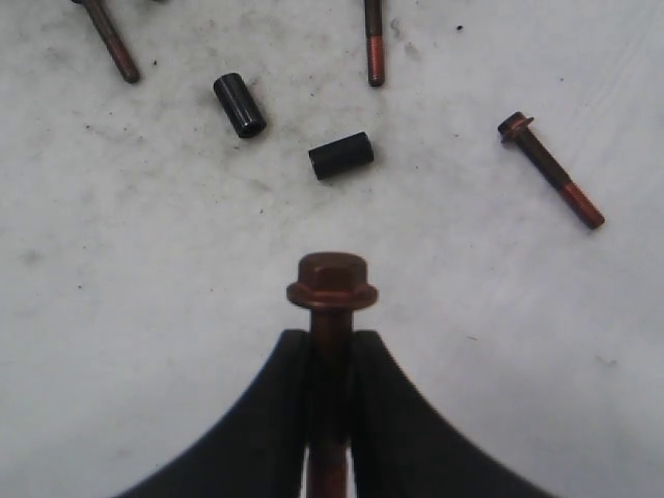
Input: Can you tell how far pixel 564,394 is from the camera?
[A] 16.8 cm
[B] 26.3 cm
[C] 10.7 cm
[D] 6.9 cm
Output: [B]
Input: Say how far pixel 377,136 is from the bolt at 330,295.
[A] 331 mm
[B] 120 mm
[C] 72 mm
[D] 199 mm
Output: [D]
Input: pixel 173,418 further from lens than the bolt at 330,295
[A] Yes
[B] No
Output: [A]
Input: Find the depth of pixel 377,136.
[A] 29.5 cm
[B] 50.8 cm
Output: [A]
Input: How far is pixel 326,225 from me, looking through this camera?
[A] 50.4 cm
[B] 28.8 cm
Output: [B]
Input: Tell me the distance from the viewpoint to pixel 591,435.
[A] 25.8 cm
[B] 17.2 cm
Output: [A]
